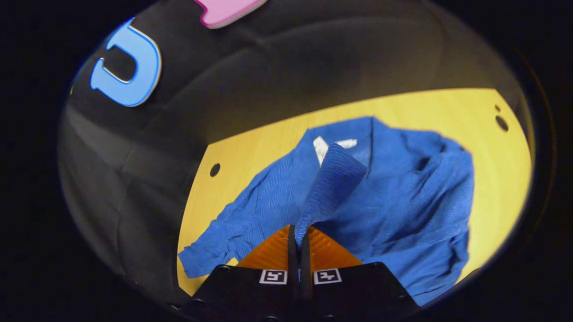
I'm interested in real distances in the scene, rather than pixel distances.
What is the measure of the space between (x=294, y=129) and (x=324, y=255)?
1.152 feet

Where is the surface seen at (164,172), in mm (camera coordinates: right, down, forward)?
(-607, 66, 630)

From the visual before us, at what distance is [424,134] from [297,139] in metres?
0.28

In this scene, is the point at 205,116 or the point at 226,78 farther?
the point at 205,116

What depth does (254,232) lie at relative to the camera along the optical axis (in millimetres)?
297

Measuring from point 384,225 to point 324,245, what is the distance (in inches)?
5.78

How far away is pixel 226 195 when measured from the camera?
41.2 cm

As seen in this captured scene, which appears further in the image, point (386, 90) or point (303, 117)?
point (303, 117)

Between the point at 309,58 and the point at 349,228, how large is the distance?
1.022ft

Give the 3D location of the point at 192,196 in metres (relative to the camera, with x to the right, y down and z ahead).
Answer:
(-0.353, 0.152, 0.517)

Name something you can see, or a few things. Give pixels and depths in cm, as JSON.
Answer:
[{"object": "blue corduroy shirt", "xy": [397, 194], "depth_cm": 19.5}]

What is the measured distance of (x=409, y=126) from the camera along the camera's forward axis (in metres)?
0.24

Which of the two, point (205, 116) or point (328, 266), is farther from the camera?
point (205, 116)

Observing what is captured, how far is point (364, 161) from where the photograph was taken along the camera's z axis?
0.26 m

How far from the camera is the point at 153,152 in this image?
55.6 centimetres

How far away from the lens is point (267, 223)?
0.29 metres

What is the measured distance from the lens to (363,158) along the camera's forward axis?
0.855ft

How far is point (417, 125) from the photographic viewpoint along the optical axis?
0.762 ft
